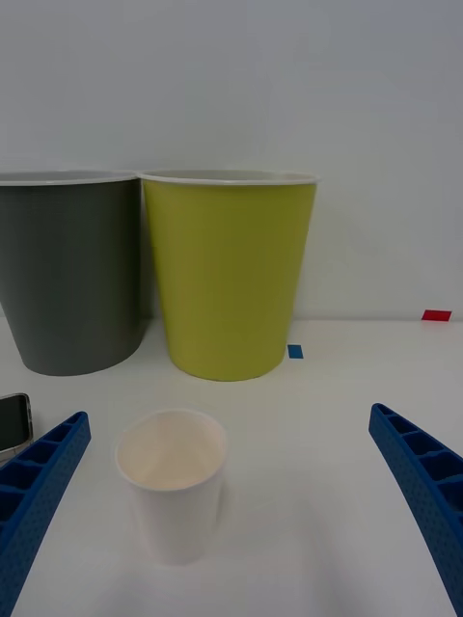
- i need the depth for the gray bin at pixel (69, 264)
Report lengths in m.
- 0.398 meters
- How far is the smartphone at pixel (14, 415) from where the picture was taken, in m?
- 0.335 meters
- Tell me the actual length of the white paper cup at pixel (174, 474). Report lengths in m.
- 0.101 meters
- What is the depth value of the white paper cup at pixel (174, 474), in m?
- 0.280 meters
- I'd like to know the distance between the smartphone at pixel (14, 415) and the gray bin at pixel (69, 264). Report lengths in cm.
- 15.7 centimeters
